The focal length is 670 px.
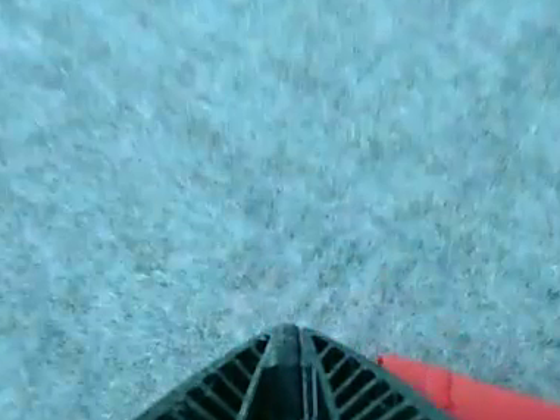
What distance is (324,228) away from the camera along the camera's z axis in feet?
0.60

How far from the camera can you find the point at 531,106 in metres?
0.20

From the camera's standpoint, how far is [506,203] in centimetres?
19.0

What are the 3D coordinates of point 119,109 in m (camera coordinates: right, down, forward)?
(-0.045, -0.028, 0.193)

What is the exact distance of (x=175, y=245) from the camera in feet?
0.59

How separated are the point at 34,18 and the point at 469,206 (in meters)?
0.14

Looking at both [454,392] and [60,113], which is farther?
[60,113]

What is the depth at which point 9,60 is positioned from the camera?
197 millimetres

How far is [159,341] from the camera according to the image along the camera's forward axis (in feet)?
0.56

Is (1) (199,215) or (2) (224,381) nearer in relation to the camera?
(2) (224,381)

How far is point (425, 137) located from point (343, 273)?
5.0 centimetres

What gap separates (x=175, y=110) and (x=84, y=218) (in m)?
0.04

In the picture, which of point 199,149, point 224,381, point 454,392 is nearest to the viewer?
point 224,381

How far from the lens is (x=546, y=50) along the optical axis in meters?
0.21

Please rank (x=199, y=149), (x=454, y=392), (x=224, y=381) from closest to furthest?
(x=224, y=381)
(x=454, y=392)
(x=199, y=149)

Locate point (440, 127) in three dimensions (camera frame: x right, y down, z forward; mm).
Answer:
(48, -25, 198)

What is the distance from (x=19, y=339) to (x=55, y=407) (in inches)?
0.76

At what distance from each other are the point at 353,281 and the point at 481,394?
0.146ft

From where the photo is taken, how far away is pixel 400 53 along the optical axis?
20.7 cm

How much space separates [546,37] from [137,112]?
13.0cm

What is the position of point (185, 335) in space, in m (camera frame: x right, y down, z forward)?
(-0.024, 0.032, 0.172)

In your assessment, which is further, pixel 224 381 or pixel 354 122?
pixel 354 122

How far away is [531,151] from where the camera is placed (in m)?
0.20
